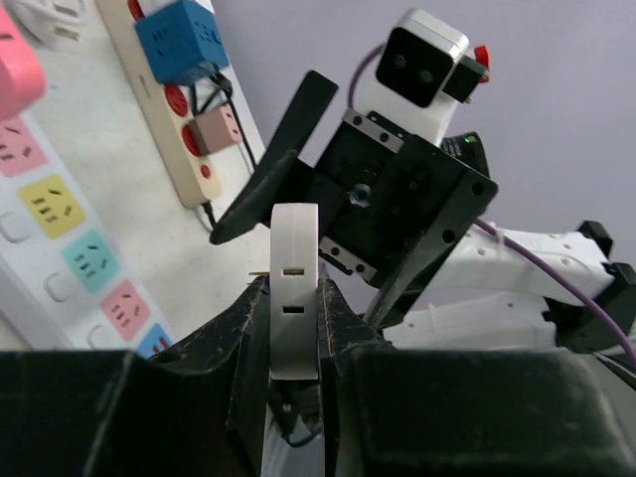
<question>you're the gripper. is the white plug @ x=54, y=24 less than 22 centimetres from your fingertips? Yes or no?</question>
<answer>No.</answer>
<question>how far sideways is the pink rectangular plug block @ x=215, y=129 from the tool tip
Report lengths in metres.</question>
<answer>left by 0.098</answer>
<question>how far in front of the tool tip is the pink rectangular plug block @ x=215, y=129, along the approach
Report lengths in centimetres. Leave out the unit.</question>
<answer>27.1</answer>
